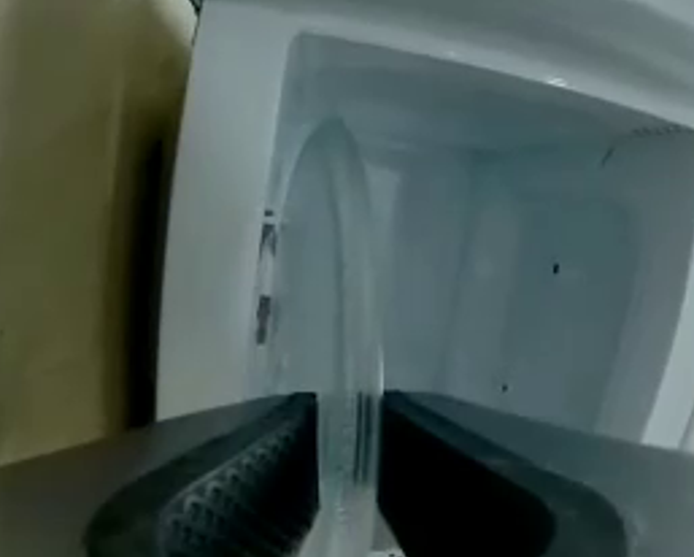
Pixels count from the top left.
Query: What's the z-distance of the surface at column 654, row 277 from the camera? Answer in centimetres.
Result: 18.6 centimetres
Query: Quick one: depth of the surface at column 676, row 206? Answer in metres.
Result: 0.170 metres
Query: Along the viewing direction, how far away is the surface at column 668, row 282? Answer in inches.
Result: 6.9 inches
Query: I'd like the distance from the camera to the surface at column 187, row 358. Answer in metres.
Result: 0.142 metres
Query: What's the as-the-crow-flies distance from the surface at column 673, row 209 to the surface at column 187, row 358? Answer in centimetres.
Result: 23.0 centimetres
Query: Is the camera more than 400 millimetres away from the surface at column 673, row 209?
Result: no
